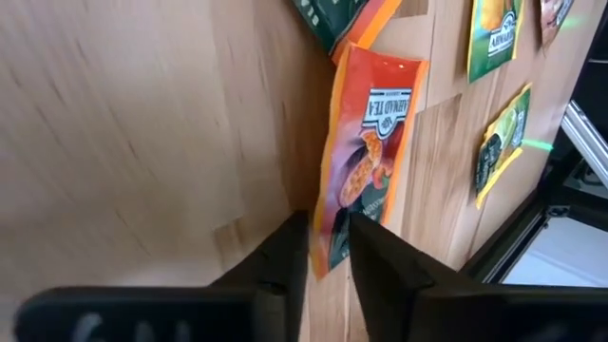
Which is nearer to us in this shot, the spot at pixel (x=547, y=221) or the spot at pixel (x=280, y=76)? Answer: The spot at pixel (x=280, y=76).
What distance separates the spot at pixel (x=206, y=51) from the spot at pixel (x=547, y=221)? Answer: 45.4 centimetres.
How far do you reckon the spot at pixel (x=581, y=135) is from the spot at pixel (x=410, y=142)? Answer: 33.5 centimetres.
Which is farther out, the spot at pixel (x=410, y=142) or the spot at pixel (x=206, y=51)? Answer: The spot at pixel (x=410, y=142).
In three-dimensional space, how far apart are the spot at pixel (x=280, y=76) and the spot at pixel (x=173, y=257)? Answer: 5.6 centimetres.
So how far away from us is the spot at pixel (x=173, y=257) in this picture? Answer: 8.1 centimetres.
